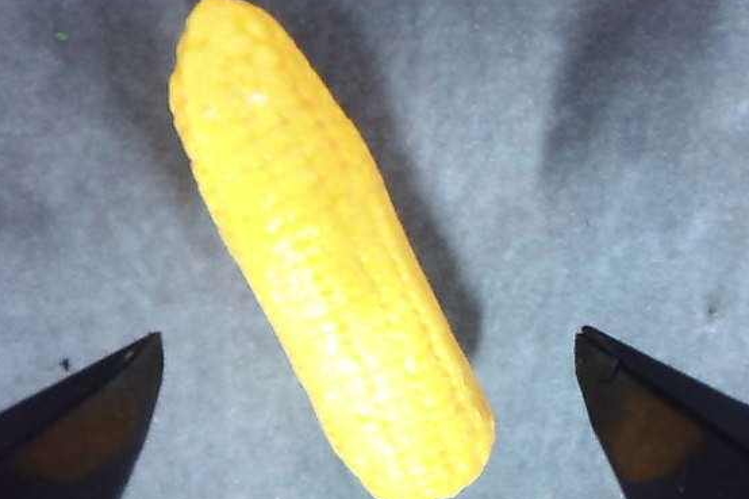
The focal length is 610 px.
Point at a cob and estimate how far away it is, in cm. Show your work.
Position in the image: (326, 307)
Edge pixels: (196, 6), (454, 495)
Size in pixels = sqrt((454 - 196)^2 + (495 - 6)^2) = 553 px
Physical size: about 12.9 cm
Distance from the camera = focal length * physical size / size in pixels = 610 * 12.9 / 553 = 14.2 cm
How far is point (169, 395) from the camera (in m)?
0.178
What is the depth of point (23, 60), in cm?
14.5
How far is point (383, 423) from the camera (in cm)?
14.2
